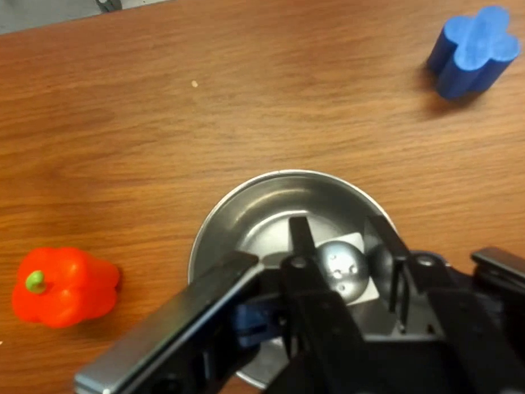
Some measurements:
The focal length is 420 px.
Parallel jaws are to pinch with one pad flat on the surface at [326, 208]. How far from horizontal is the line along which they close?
21°
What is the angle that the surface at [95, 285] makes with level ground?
90°
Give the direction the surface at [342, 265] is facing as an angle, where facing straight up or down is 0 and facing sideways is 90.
21°
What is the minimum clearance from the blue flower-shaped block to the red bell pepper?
24.1 centimetres
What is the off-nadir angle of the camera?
13°
